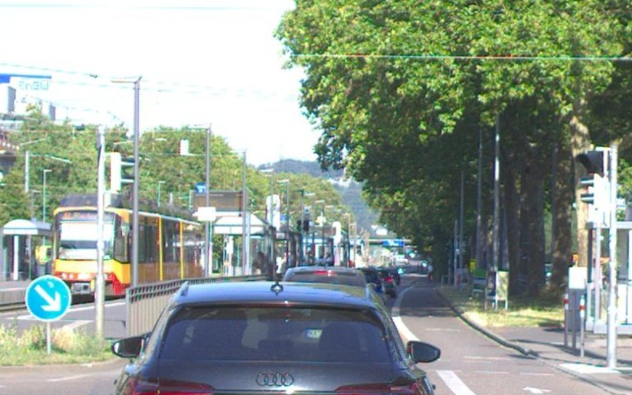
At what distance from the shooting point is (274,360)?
14.5m

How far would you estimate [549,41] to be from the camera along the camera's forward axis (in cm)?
6956

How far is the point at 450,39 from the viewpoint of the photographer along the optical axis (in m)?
71.7

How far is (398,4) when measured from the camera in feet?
249

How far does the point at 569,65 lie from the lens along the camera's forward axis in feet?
226

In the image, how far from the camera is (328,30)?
78458mm

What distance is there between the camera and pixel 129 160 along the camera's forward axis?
1736 inches

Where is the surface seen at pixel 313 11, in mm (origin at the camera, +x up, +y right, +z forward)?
(5208, -57, 79182)

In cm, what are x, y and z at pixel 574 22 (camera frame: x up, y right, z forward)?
(435, 648, 6984)

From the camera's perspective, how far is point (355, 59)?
7440 cm

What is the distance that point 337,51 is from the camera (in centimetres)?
7854

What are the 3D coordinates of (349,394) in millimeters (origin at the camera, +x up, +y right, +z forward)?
(-1015, 175, 14489)
